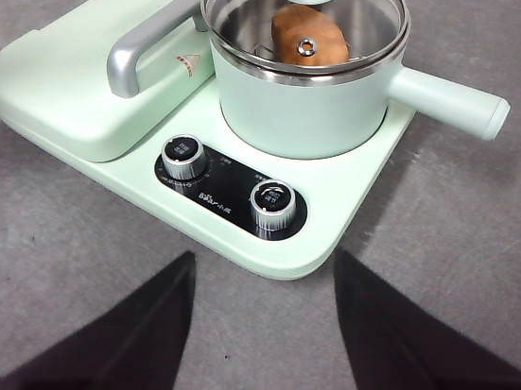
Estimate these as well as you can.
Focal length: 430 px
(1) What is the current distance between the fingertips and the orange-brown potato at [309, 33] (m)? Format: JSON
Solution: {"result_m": 0.242}
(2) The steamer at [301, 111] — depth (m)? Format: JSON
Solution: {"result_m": 0.311}
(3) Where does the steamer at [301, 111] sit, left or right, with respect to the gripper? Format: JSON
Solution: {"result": "right"}
